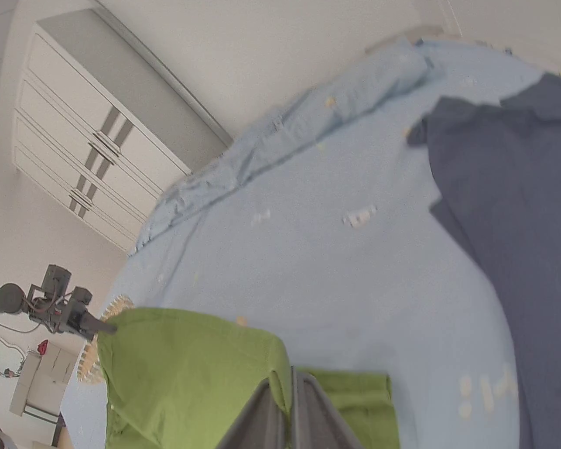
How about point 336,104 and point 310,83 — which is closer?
point 336,104

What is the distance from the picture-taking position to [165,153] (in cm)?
131.9

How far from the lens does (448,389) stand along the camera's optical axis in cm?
12.1

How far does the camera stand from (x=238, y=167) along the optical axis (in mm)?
703

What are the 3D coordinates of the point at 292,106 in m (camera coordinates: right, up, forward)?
(0.038, 0.385, 0.705)

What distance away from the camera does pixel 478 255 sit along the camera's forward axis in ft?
0.557

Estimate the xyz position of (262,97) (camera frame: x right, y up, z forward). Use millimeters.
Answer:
(-124, 887, 1504)

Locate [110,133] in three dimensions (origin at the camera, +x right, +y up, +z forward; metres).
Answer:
(-1.084, 0.621, 1.223)

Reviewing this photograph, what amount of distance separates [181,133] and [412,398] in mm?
1676

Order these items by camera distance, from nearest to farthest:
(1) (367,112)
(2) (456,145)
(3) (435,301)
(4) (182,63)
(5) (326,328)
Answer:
(3) (435,301) < (5) (326,328) < (2) (456,145) < (1) (367,112) < (4) (182,63)

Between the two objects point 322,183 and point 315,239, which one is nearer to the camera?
point 315,239

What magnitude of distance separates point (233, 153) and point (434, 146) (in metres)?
0.665

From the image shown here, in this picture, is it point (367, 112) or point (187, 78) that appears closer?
point (367, 112)

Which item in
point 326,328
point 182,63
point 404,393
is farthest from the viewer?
point 182,63

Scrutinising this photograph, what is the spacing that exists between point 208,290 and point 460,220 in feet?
1.384

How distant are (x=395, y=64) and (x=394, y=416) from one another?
2.293ft

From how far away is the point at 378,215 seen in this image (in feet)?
0.956

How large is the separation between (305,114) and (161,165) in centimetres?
114.5

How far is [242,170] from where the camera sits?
0.693 m

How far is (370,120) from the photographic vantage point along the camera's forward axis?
1.605ft

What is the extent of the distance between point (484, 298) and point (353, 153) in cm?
34.9

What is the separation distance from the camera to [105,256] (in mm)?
2129

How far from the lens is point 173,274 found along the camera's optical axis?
0.581m
